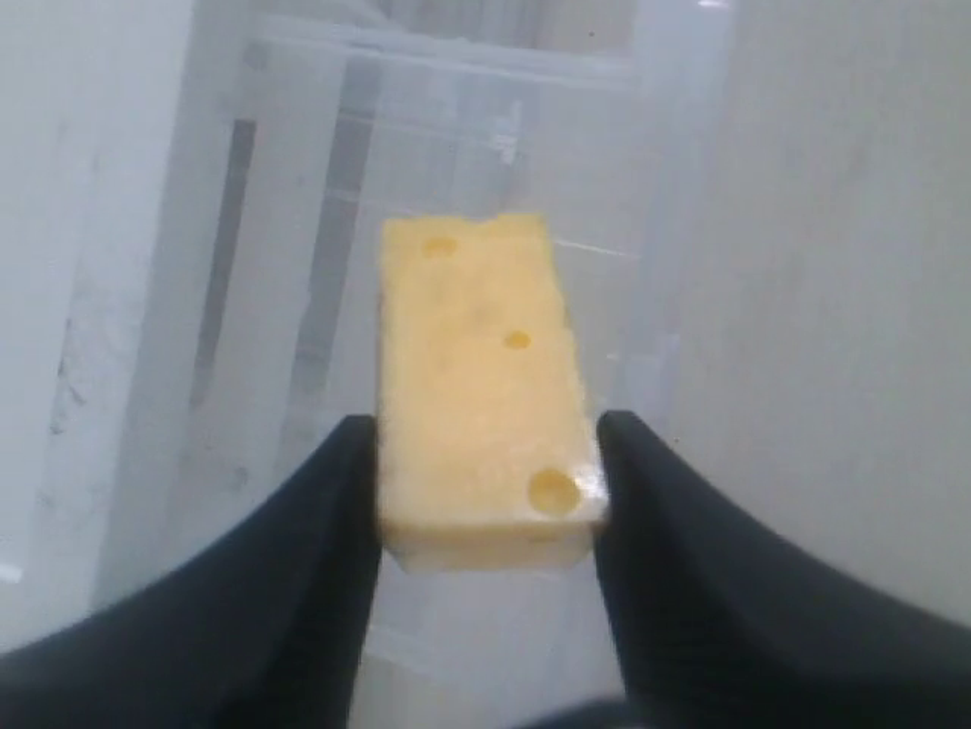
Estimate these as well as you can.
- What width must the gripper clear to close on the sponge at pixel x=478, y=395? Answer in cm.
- around 3.2 centimetres
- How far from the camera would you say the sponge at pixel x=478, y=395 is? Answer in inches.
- around 4.5 inches
